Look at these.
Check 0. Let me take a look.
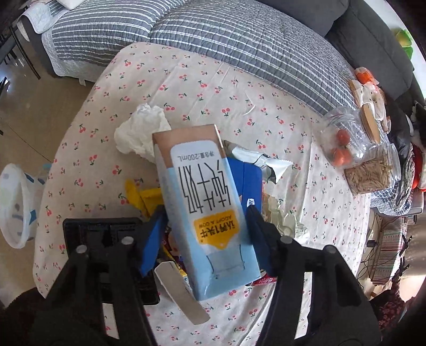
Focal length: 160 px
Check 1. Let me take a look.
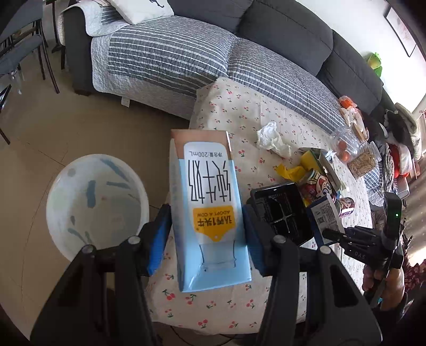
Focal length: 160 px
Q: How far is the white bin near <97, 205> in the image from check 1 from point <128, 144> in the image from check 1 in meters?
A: ~0.327 m.
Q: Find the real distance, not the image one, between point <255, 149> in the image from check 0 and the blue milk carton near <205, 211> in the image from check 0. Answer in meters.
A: ~0.181 m.
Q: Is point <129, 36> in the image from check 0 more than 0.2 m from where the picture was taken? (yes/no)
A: Yes.
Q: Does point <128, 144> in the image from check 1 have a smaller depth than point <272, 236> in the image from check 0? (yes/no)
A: No.
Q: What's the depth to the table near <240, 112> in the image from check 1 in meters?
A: ~0.381 m.
